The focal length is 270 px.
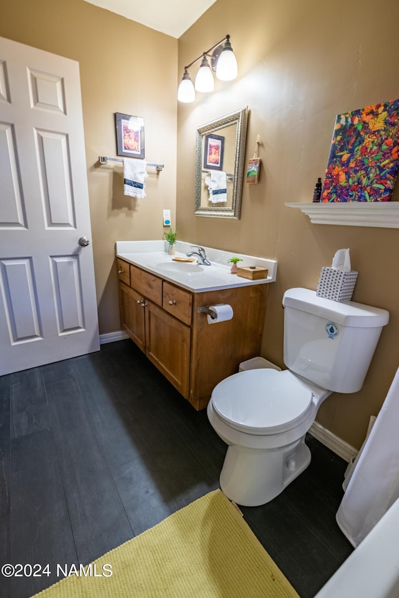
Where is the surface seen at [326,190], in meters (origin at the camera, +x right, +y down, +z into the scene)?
(0.57, -0.49, 1.22)

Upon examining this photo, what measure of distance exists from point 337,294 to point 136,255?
152 centimetres

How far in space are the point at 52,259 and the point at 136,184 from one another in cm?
84

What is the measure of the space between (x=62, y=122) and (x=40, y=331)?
1425 millimetres

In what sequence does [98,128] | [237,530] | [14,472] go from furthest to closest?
[98,128]
[14,472]
[237,530]

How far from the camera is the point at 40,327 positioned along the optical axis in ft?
6.49

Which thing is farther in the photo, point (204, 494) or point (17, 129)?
point (17, 129)

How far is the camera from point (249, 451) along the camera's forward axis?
1062 millimetres

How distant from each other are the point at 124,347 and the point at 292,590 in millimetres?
1824

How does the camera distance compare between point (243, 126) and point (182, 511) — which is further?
point (243, 126)

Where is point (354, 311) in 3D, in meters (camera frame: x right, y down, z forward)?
(0.63, 0.05, 1.11)

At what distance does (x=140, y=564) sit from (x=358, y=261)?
1.44m

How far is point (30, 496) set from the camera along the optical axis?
1.14 metres

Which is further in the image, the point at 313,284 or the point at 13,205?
the point at 13,205

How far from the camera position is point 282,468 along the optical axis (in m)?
1.17

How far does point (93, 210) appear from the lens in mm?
2066

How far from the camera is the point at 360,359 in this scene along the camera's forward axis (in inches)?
45.1

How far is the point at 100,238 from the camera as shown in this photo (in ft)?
7.03

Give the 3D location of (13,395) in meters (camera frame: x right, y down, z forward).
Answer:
(-1.19, 0.61, 1.72)

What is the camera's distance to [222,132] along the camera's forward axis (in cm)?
179

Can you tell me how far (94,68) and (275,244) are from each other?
5.71ft

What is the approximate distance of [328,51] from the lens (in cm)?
119

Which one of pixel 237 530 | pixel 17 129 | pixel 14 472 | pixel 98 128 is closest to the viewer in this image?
pixel 237 530
